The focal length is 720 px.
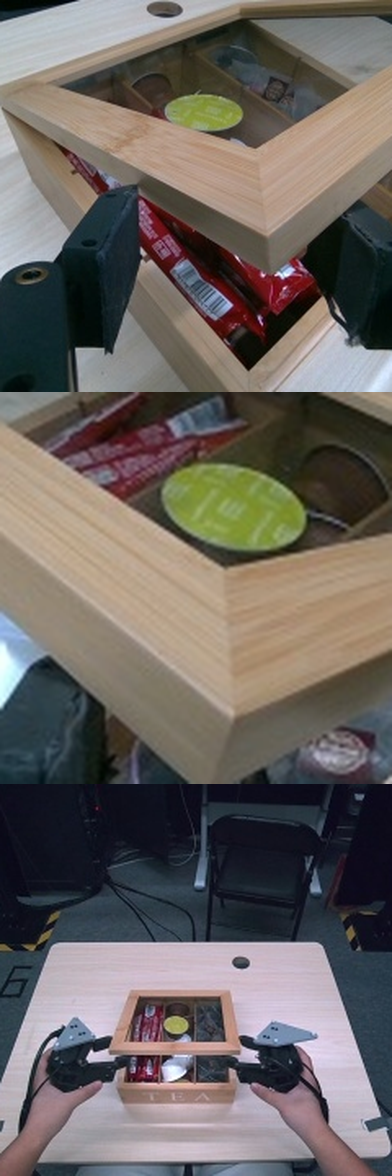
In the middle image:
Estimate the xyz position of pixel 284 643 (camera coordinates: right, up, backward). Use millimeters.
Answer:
(11, -7, -88)

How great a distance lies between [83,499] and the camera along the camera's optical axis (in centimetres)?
11.1

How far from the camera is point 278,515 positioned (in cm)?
26.2

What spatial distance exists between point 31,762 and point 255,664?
2.8 centimetres

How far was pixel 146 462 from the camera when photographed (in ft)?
0.940

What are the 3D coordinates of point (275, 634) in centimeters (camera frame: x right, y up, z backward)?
(1.0, -0.6, -9.0)

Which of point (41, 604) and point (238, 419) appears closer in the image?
point (41, 604)

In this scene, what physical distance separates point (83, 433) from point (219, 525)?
0.077m

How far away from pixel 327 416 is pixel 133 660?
0.251 meters

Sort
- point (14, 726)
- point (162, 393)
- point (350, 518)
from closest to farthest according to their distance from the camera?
1. point (14, 726)
2. point (350, 518)
3. point (162, 393)

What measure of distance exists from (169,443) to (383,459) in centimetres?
8.8

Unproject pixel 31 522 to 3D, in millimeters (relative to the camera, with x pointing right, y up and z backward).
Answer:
(-22, 9, -99)

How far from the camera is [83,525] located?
0.101 metres

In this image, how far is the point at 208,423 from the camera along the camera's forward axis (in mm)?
327

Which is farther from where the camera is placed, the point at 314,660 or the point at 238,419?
the point at 238,419

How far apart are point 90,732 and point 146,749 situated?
12.3cm

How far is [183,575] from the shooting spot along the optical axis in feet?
0.316

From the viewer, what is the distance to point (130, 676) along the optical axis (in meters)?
0.084

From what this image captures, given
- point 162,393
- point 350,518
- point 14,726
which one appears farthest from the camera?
point 162,393

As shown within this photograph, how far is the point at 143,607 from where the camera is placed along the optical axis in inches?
3.44

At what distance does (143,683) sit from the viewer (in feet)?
0.271

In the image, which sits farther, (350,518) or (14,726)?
(350,518)
